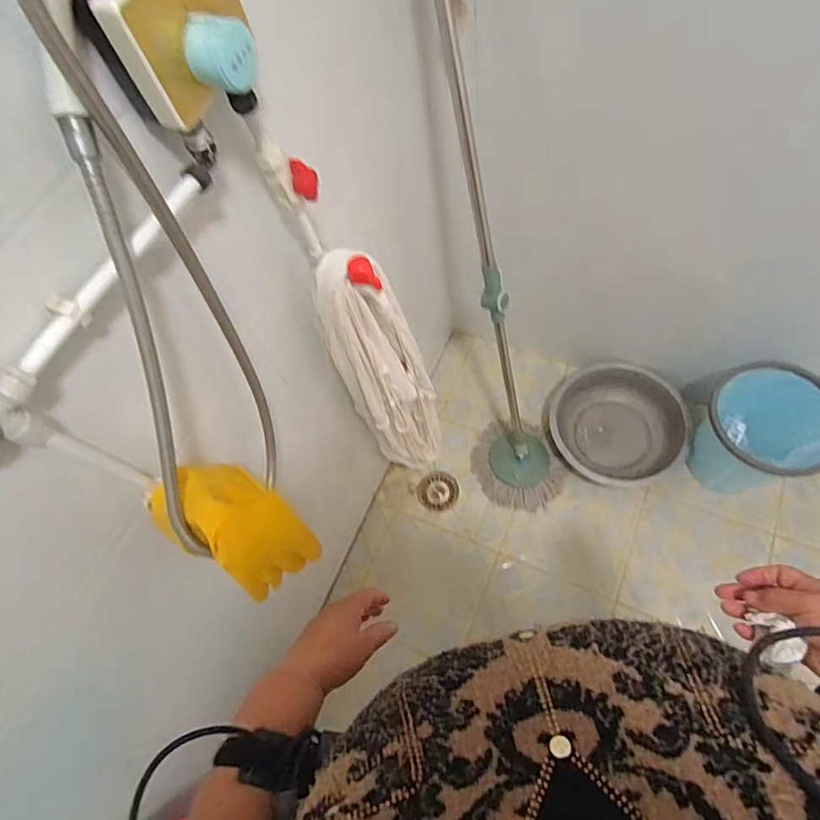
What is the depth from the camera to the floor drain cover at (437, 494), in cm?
136.3
